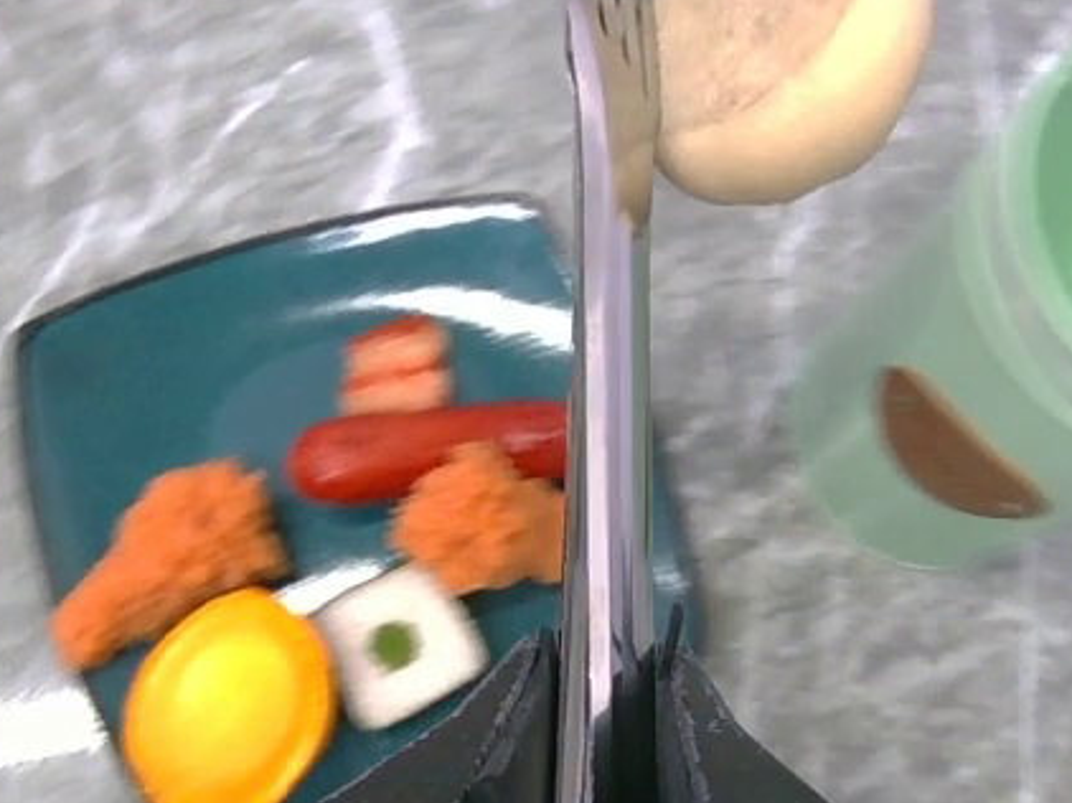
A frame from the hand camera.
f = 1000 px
1. Tell me the width of the food at <199, 539> in the real world. Tell me briefly.
Probably around 3.4cm.
2. The food at <199, 539>, length end to end? Answer in a sentence.
I'd put the food at <199, 539> at 6.1cm.
